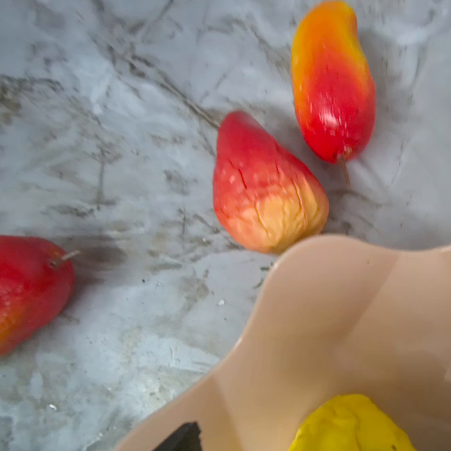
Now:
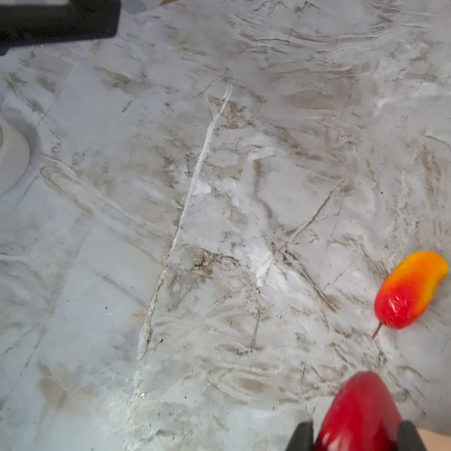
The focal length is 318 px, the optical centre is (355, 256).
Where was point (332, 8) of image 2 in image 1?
out of view
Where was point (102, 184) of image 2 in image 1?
out of view
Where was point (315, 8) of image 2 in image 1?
out of view
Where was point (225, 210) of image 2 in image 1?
[28, 12]
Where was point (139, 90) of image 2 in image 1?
out of view
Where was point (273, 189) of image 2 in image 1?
out of view
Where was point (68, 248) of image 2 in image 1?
out of view
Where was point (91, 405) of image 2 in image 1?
out of view
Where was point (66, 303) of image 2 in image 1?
out of view
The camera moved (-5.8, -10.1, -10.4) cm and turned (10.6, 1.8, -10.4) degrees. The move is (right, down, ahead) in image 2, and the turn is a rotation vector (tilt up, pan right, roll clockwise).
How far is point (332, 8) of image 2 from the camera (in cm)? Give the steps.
Same point in image 1: out of view, so can't triangulate
Depth by eye: about 44.4 cm
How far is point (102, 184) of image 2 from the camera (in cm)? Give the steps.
Same point in image 1: out of view, so can't triangulate
Depth by eye: about 32.6 cm
